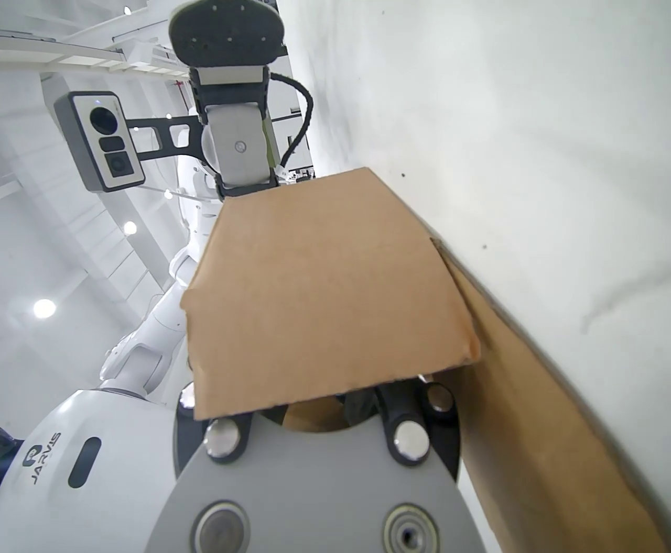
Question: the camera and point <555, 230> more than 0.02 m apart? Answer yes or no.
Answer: yes

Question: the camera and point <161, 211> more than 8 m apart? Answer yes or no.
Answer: no

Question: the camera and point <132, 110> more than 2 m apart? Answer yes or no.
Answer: yes

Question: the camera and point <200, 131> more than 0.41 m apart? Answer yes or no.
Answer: no

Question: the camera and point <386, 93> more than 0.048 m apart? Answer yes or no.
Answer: yes

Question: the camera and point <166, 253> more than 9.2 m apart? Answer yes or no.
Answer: no

